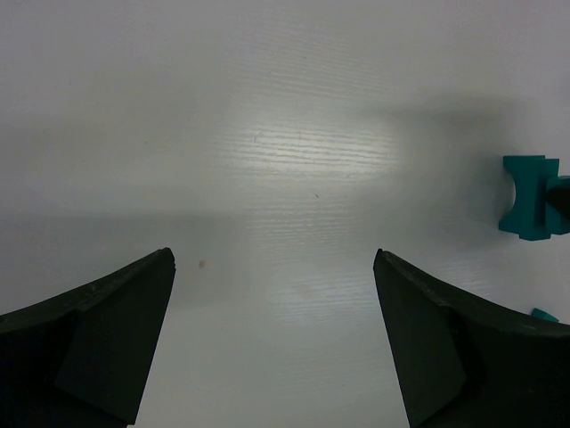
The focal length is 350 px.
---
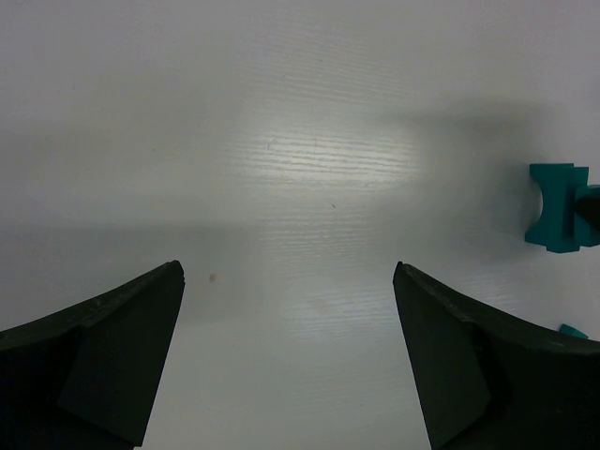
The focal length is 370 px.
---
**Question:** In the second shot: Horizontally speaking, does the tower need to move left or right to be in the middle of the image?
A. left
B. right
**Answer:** A

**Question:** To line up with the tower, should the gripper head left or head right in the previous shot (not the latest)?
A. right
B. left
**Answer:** A

